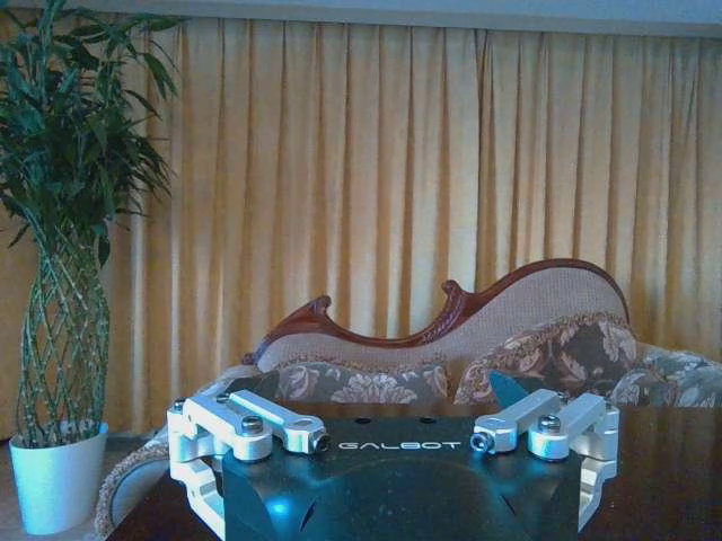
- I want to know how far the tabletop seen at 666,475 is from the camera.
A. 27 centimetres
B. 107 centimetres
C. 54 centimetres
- C
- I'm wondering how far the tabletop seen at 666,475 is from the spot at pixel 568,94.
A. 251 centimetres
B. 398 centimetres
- A
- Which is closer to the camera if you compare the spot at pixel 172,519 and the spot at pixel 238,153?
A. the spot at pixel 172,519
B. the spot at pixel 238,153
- A
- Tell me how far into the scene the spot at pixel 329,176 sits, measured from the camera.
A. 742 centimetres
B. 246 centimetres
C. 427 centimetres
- B
